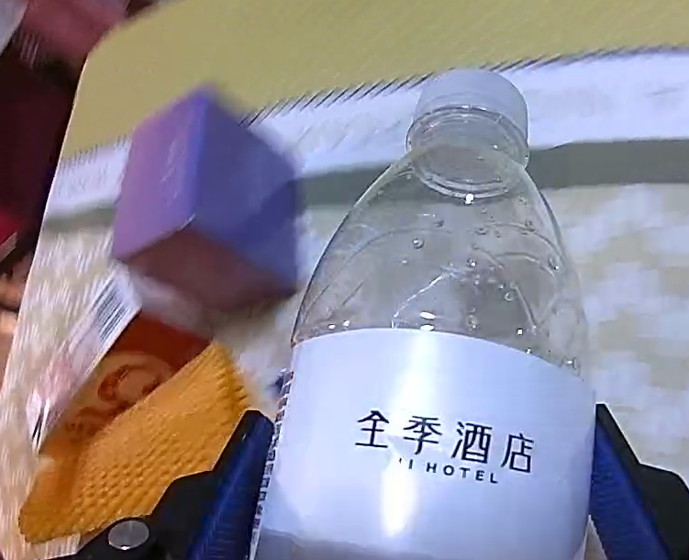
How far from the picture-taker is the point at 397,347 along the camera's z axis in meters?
0.10

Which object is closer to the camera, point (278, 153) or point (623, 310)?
point (623, 310)

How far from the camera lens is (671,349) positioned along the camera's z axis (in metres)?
0.17

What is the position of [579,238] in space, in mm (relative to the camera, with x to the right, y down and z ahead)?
(91, -16, 207)

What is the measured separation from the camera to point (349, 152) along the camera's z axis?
0.29 meters

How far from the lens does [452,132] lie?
0.466 feet

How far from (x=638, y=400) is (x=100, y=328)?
0.783ft

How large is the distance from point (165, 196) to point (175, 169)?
13 millimetres

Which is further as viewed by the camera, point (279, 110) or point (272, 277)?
point (279, 110)

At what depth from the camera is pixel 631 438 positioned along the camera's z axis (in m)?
0.17

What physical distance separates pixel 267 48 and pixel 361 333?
308 millimetres

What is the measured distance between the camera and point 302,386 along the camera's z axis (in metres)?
0.10

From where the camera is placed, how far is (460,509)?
0.262ft

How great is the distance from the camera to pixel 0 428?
0.39 metres

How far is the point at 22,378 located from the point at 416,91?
14.09 inches

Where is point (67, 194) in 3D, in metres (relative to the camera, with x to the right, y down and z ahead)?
(-0.243, -0.074, 0.449)

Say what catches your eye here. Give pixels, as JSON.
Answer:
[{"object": "clear bottle", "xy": [422, 459]}]

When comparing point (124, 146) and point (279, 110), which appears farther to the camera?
point (124, 146)
